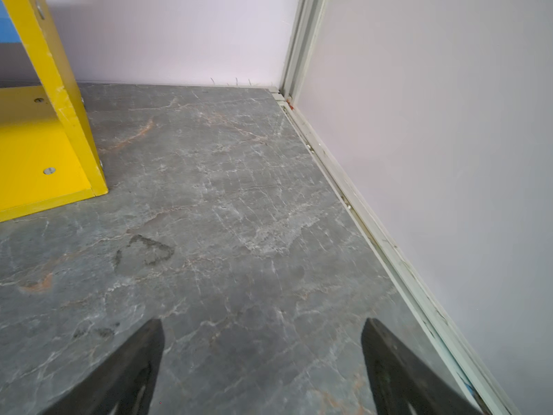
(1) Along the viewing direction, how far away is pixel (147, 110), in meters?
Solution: 0.323m.
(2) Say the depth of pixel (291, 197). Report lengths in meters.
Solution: 0.290m.
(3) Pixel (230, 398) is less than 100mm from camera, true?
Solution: Nope.
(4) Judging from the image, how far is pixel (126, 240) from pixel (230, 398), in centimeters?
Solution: 14.9cm.
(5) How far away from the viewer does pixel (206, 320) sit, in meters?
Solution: 0.186m.
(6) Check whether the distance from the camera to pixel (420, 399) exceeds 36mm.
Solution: Yep.
